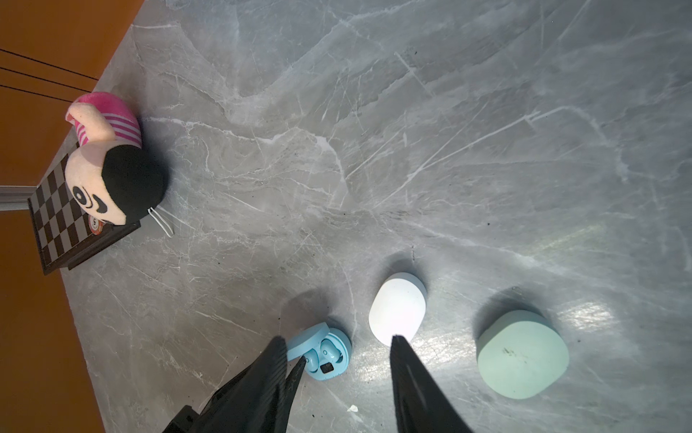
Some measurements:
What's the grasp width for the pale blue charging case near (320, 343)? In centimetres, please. roughly 5.9cm
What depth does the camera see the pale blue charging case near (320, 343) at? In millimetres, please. roughly 233mm
